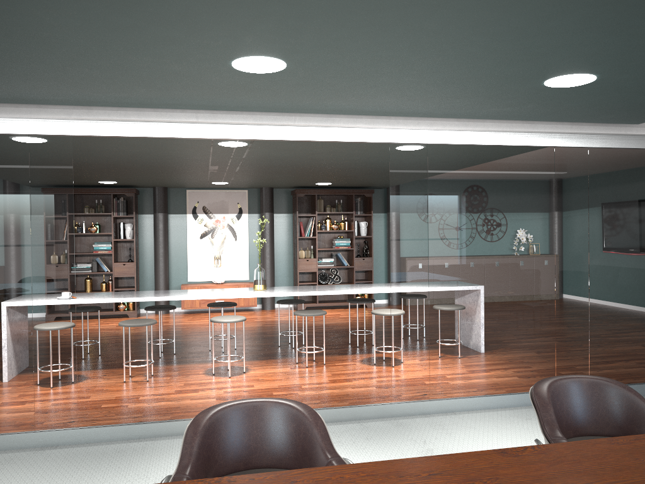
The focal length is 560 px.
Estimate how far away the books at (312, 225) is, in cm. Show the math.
Edge pixels: (313, 217), (312, 236)
True size ≈ 32.5 cm
Size in the image = √((313 - 312)² + (236 - 217)²) = 19 px
Depth = focal length × true size / size in the image = 560 × 32.5 / 19 = 957.9 cm
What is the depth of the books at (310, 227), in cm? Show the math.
Edge pixels: (311, 217), (308, 237)
True size ≈ 33.4 cm
Size in the image = √((311 - 308)² + (237 - 217)²) = 20 px
Depth = focal length × true size / size in the image = 560 × 33.4 / 20 = 935.2 cm
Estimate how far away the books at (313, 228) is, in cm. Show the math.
Edge pixels: (313, 217), (313, 236)
True size ≈ 32.2 cm
Size in the image = 236 - 217 = 19 px
Depth = focal length × true size / size in the image = 560 × 32.2 / 19 = 949.1 cm
